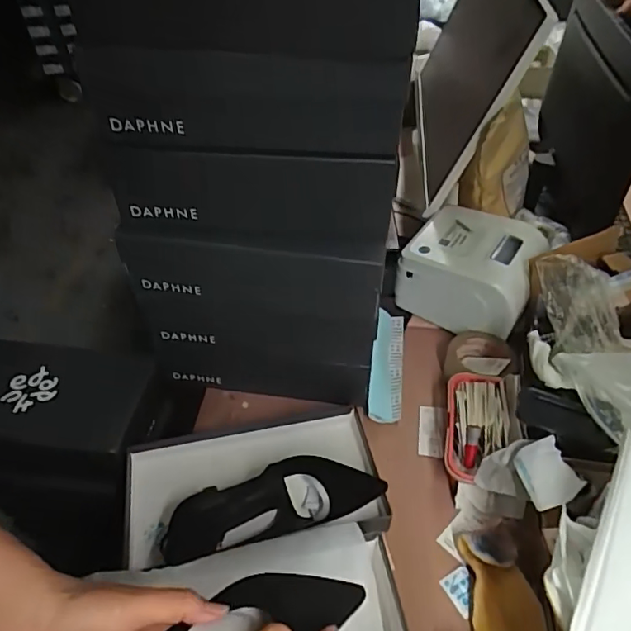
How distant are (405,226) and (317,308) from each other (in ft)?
1.87

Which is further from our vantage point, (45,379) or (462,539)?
(45,379)

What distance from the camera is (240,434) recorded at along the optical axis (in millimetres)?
703

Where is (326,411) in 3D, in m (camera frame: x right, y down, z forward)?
(0.015, 0.133, 0.737)

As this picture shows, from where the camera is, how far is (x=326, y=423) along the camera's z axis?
72.7 centimetres

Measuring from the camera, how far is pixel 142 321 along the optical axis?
1927 millimetres

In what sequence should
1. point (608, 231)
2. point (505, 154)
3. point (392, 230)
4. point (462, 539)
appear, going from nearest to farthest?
1. point (462, 539)
2. point (608, 231)
3. point (505, 154)
4. point (392, 230)

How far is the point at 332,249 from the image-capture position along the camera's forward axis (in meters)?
0.57

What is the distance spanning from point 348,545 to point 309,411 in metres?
0.22

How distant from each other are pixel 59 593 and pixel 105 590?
1.12 inches

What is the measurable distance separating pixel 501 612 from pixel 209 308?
1.537ft

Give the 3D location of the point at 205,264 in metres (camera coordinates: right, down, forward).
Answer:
(-0.123, -0.057, 0.598)

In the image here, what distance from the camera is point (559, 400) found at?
608mm

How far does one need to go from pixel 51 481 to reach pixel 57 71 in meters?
2.25

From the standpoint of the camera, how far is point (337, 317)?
0.61 meters

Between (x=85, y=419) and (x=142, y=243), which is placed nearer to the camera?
(x=142, y=243)

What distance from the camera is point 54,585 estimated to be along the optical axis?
1.135 feet

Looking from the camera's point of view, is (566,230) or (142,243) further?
(566,230)

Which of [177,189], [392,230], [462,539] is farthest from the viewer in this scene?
[392,230]

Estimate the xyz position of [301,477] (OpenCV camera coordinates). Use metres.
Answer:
(-0.016, 0.189, 0.621)

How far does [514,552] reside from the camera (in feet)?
1.94

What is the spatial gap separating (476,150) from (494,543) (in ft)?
1.82

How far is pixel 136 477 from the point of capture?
679 millimetres
